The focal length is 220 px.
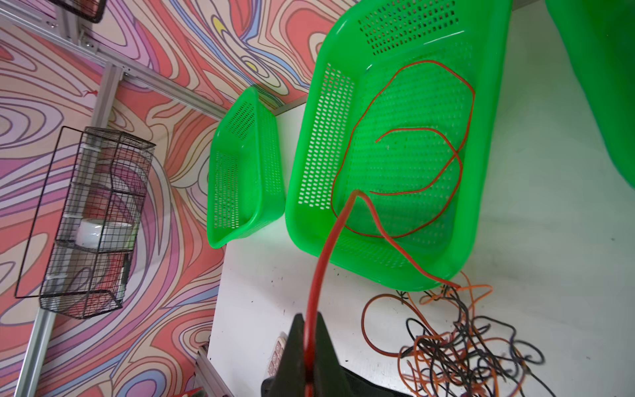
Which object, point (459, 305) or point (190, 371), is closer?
point (459, 305)

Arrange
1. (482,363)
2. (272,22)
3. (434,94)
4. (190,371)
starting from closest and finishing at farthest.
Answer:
(482,363) → (434,94) → (272,22) → (190,371)

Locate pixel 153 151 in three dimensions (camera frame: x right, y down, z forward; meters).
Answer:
(-0.445, -0.126, 0.644)

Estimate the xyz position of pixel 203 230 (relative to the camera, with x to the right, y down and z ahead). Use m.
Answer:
(-0.348, 0.102, 0.750)

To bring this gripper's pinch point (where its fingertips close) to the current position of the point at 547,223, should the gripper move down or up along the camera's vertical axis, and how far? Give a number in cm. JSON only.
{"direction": "up", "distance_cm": 2.6}

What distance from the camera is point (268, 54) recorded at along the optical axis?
0.499 metres

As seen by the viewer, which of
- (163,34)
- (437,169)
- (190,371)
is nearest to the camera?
(437,169)

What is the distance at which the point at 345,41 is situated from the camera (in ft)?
1.308

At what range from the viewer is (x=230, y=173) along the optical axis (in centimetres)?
72.4

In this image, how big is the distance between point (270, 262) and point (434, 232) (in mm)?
379

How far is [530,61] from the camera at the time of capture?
26.9 cm

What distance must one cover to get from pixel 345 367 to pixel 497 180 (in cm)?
33.6

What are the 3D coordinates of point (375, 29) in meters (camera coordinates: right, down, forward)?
(0.115, -0.264, 0.373)

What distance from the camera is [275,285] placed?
0.523m

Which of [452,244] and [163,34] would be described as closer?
[452,244]

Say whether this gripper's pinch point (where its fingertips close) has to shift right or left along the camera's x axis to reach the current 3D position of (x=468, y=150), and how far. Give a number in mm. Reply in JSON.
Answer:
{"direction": "right", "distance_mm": 157}

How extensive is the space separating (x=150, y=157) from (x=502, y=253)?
79.7 cm

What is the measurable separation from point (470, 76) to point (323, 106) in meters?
0.222

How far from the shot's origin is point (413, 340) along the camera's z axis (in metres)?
0.299

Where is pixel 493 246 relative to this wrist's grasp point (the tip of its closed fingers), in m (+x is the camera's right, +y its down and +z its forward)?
(0.218, 0.002, 0.165)

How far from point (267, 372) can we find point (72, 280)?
0.497 metres

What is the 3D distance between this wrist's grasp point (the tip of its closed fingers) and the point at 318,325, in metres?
0.014

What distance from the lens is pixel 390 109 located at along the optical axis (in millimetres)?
388

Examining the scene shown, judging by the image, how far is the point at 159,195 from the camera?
0.662 metres

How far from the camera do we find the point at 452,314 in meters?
0.275

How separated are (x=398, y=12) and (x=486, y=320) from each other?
408 mm

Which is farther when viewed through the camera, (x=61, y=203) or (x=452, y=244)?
(x=61, y=203)
